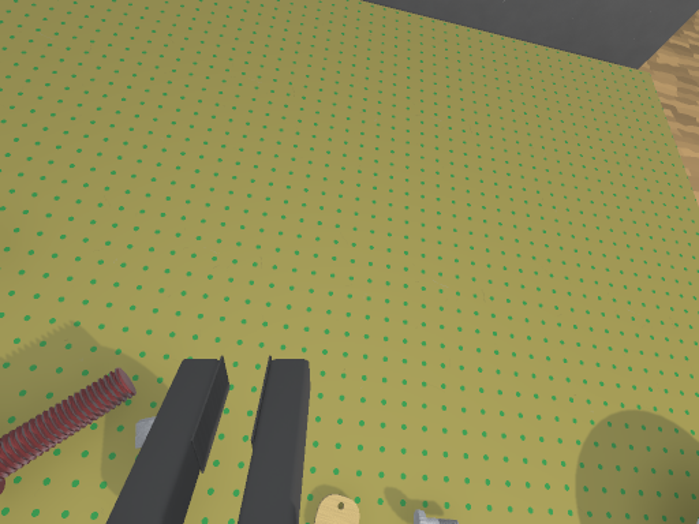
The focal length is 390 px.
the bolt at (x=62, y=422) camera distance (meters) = 0.204
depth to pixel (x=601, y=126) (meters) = 0.429
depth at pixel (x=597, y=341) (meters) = 0.315
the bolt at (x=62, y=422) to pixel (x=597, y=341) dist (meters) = 0.372
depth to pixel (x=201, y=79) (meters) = 0.346
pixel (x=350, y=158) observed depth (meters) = 0.342
